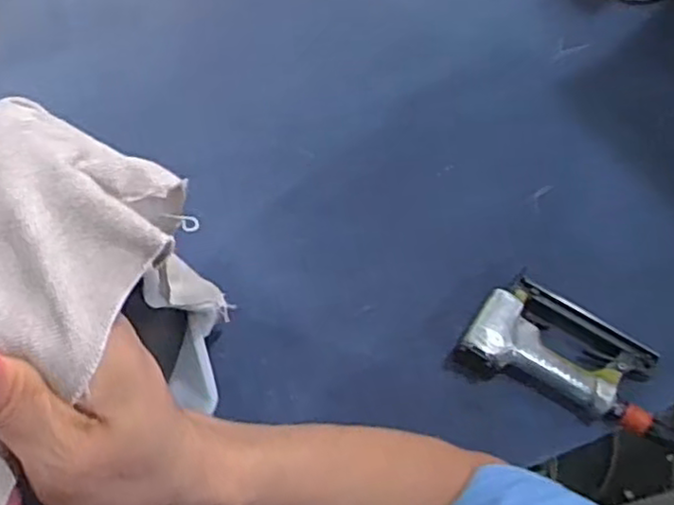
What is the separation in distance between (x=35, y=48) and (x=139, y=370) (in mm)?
835

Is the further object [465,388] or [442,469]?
[465,388]

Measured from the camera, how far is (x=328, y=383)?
2.447 feet

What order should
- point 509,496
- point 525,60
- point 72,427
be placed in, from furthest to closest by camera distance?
point 525,60, point 509,496, point 72,427

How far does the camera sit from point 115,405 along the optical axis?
28.2cm

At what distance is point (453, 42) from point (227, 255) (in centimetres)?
45.8

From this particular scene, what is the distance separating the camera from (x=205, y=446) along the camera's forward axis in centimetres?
33.7

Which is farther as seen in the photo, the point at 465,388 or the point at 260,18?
the point at 260,18

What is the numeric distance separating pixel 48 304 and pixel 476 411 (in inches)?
22.28

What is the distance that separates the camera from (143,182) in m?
0.316

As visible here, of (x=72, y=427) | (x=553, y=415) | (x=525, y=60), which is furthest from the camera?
(x=525, y=60)

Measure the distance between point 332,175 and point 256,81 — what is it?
0.200 metres

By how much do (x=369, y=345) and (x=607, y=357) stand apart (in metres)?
0.264

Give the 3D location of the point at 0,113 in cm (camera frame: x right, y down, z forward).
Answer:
(-14.7, -6.1, 30.7)

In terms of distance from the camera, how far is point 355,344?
76.7 centimetres

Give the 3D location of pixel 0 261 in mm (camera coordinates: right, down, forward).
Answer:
(-134, 4, 281)

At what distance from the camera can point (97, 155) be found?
32.8cm

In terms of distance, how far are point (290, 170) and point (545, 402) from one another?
426mm

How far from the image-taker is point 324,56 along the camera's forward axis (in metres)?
1.000

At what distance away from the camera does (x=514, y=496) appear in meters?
0.397

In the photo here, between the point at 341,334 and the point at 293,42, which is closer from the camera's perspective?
the point at 341,334

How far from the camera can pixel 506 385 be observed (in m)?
0.744

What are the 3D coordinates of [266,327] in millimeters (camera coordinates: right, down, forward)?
(-79, 85, 779)
